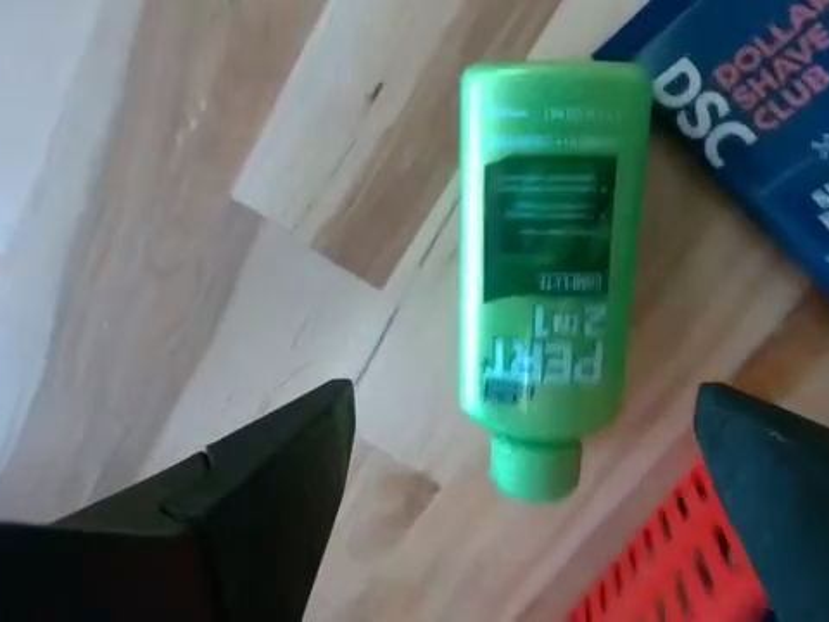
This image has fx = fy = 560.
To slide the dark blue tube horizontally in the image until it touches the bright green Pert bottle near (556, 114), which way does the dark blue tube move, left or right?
left

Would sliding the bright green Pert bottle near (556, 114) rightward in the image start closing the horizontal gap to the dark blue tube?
yes

